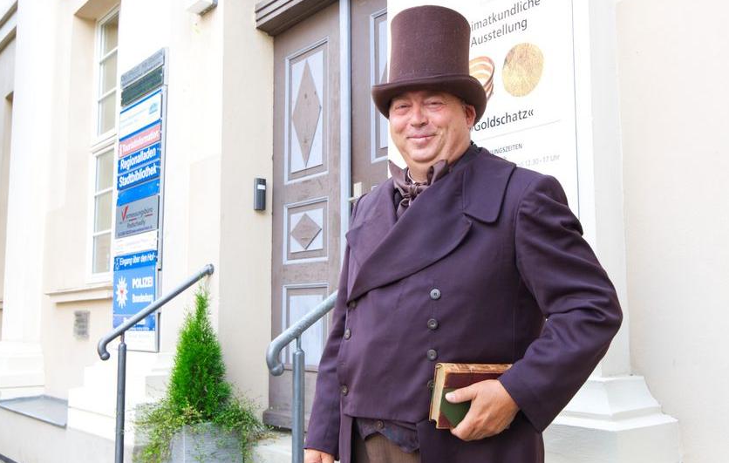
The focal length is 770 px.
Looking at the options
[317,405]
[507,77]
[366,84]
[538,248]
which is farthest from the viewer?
[366,84]

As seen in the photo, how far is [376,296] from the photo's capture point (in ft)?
5.87

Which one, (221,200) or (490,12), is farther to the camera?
(221,200)

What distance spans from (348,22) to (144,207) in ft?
6.33

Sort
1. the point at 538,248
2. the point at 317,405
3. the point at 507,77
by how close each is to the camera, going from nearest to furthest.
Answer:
the point at 538,248, the point at 317,405, the point at 507,77

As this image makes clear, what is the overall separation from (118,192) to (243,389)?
6.23ft

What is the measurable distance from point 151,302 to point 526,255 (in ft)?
12.3

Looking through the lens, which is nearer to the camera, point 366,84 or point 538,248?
point 538,248

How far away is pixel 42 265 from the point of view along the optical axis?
7.08m

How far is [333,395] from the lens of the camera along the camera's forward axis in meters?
2.05

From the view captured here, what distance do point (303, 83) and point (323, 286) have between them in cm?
127

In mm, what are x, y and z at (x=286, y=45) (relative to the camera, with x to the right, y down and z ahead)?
(-490, -1174, 4932)

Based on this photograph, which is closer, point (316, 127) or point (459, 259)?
point (459, 259)

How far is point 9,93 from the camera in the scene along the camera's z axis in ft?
29.8

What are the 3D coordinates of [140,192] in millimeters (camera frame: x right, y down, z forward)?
(-1502, -265, 5339)

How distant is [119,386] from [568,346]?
324 centimetres

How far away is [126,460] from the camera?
450 centimetres

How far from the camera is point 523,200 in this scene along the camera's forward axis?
1.68 meters

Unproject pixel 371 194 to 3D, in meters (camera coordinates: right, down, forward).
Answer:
(0.02, -0.10, 2.07)

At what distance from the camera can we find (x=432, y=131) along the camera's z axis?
1.83 metres

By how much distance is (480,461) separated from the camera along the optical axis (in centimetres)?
164

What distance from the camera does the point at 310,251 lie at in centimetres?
453

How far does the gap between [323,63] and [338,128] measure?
18.7 inches
